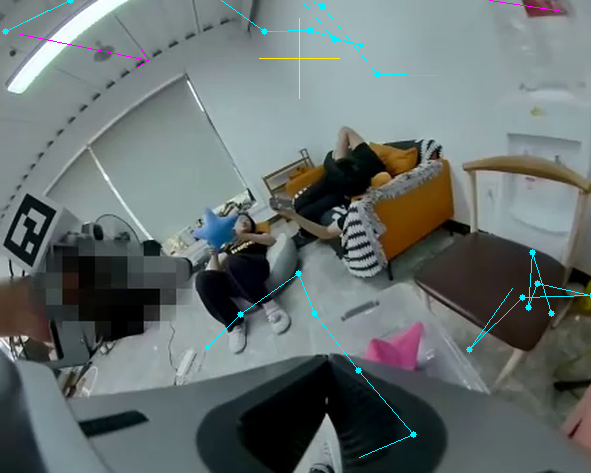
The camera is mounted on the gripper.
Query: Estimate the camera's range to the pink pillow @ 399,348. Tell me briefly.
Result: Roughly 57.1 cm.
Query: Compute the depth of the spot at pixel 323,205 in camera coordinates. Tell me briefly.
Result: Close to 152.6 cm.
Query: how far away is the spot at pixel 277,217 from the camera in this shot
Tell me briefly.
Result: 316.5 cm.
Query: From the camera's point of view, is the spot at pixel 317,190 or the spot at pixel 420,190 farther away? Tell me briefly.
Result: It would be the spot at pixel 317,190.
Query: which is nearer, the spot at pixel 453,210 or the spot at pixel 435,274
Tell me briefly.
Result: The spot at pixel 435,274, it seems.
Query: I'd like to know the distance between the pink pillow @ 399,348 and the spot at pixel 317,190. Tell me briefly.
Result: My estimate is 123.6 cm.
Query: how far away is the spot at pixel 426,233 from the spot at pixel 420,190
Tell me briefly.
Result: roughly 28.6 cm
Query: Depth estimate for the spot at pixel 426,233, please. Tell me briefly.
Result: That's 107.1 cm.
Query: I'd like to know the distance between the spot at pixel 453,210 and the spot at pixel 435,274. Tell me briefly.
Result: Somewhere around 85.7 cm.
